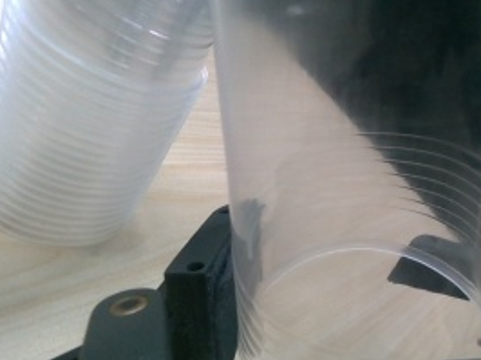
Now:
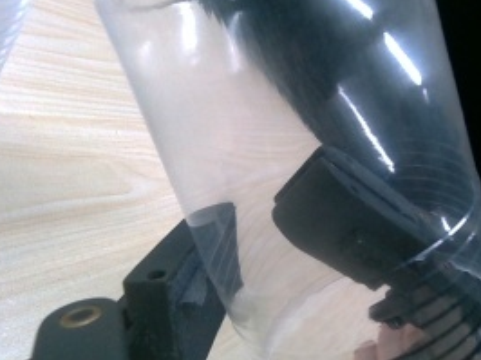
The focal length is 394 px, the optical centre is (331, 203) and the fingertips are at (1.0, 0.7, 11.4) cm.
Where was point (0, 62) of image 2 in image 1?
[172, 139]
